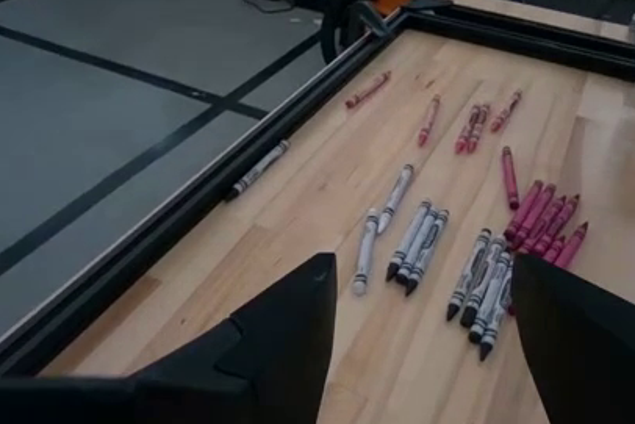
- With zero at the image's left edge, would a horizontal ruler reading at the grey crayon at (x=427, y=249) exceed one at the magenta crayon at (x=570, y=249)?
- no
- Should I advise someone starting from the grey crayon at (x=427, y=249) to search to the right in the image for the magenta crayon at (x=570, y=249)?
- yes
